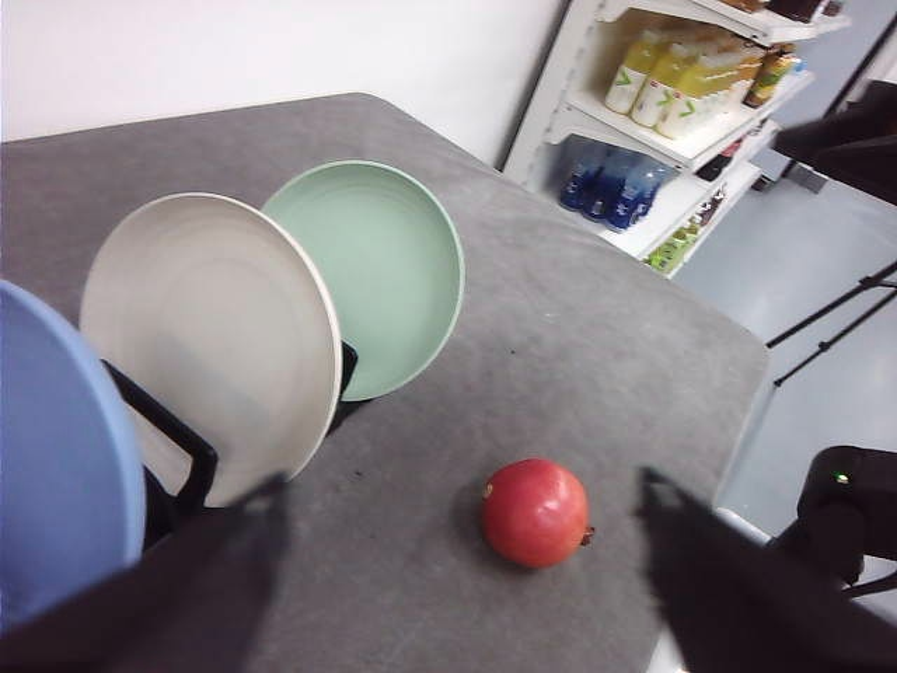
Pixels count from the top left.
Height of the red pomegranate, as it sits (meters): 0.069
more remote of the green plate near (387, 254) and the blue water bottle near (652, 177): blue water bottle
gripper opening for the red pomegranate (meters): 0.083
